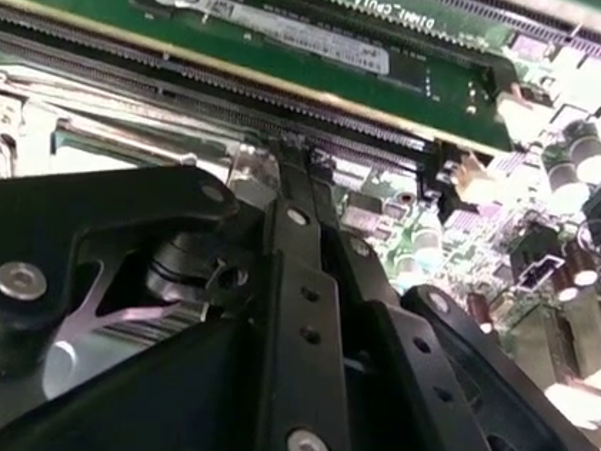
I'd like the distance from the camera to pixel (206, 40). Give it in mm. Digits only.

102

Who's closer to the camera, pixel (189, 427) or pixel (596, 174)?

pixel (189, 427)

I wonder if pixel (306, 334) is further away from the camera than pixel (266, 39). Answer yes or no.

No

How far is pixel (321, 310) from me, looking through this camera? Give it in mm. Digits only.

89

